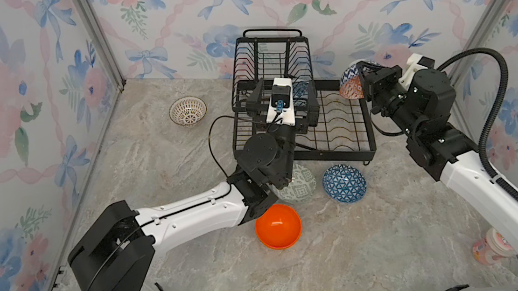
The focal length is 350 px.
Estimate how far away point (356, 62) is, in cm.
120.1
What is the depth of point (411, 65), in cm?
68.8
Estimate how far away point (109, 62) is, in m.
1.169
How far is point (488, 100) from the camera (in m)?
1.072
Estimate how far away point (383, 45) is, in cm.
115.1
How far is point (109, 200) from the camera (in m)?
0.950
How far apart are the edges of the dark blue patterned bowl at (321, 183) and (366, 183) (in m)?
0.119
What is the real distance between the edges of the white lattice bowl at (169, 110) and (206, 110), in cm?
11.7
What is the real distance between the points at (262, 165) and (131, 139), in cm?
67.5
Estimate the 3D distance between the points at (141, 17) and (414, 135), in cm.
86.2
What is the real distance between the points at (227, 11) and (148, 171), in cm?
52.7
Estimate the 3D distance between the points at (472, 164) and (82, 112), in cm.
100.0
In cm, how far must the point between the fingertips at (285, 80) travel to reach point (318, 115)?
10.1
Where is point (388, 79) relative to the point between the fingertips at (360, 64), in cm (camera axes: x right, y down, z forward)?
2.9, 4.2, -9.3
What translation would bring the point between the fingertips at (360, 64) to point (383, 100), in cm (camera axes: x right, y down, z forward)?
2.1, 8.3, -9.1
